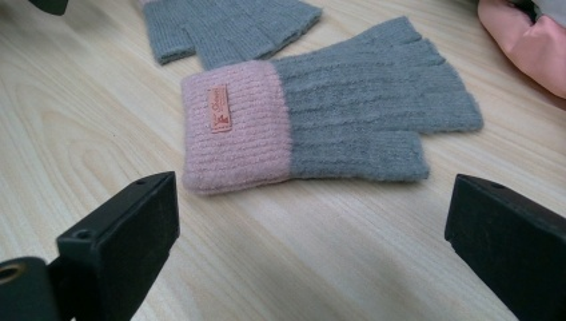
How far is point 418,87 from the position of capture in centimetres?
16.4

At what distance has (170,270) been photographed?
5.08 inches

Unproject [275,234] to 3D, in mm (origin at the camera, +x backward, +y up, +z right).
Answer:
(-135, -34, -3)

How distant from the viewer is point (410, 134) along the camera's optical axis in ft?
0.49

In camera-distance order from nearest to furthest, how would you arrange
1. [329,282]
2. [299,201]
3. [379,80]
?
[329,282] < [299,201] < [379,80]

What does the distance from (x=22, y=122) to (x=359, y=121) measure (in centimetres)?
21.1

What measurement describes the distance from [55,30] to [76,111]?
0.11 metres

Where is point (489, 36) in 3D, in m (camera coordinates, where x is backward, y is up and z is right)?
(-0.193, 0.083, 0.138)

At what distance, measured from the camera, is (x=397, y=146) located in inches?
5.65

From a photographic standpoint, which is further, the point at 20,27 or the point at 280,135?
the point at 20,27

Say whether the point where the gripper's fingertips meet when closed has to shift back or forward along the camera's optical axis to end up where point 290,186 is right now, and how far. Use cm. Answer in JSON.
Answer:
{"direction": "forward", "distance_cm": 3.5}

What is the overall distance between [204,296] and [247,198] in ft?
0.15

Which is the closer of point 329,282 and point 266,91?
point 329,282

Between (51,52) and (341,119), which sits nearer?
(341,119)

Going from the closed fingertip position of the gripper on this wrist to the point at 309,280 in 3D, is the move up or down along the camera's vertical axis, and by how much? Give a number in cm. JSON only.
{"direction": "down", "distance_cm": 4.4}

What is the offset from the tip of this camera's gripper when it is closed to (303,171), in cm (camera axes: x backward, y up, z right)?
(-2.7, 0.1, 0.1)

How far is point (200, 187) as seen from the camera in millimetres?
140

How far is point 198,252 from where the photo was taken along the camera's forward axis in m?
0.13

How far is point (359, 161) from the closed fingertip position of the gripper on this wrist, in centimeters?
4.0

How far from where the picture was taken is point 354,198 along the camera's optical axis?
0.463 ft

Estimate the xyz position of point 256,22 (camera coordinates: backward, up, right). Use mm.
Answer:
(-212, 101, -19)

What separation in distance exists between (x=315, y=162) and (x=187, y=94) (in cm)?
8.2

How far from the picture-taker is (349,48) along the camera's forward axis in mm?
181

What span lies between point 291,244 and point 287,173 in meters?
0.03

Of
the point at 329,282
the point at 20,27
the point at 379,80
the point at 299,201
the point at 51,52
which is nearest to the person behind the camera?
the point at 329,282

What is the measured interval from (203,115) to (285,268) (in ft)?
0.28

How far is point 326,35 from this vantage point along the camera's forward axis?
20.7cm
